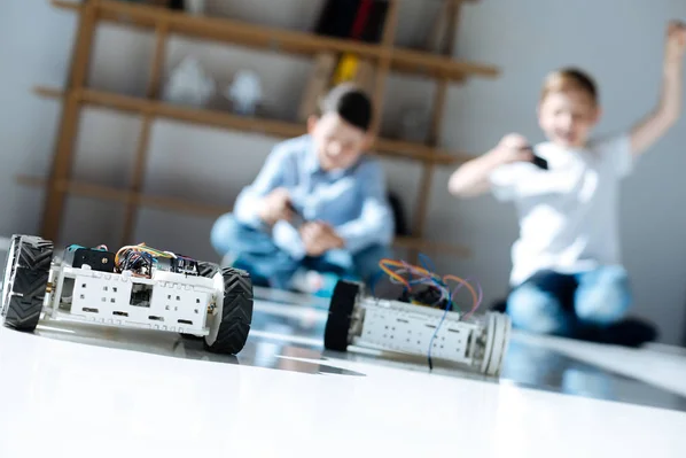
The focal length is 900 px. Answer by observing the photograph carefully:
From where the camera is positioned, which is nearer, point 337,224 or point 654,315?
point 337,224

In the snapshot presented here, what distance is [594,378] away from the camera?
1.93 metres

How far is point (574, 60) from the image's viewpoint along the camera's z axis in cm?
437

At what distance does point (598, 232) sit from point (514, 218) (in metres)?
1.05

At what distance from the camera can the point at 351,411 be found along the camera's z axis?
1.03 m

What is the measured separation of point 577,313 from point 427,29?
175 centimetres

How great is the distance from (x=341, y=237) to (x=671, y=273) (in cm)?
201

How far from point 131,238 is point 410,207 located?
51.4 inches

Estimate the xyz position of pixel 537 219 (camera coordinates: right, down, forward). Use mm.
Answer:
(714, -34, 3303)

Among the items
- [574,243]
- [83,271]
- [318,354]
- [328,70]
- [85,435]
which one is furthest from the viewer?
[328,70]

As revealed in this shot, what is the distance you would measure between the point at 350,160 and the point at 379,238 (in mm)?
307

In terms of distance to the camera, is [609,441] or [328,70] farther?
[328,70]

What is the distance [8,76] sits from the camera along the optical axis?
4.12 metres

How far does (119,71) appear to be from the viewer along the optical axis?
4199 mm

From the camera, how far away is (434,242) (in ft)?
14.0

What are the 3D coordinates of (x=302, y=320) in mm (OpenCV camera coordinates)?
(-102, 231, 2264)

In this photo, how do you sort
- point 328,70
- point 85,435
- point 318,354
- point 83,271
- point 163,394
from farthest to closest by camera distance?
point 328,70, point 318,354, point 83,271, point 163,394, point 85,435

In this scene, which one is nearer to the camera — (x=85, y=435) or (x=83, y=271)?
(x=85, y=435)

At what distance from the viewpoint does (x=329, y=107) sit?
10.7ft

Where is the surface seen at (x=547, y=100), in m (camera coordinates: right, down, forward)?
(0.76, -0.47, 3.32)

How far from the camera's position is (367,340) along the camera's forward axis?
1613 mm

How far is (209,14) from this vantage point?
4.15m

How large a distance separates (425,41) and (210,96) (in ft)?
3.45
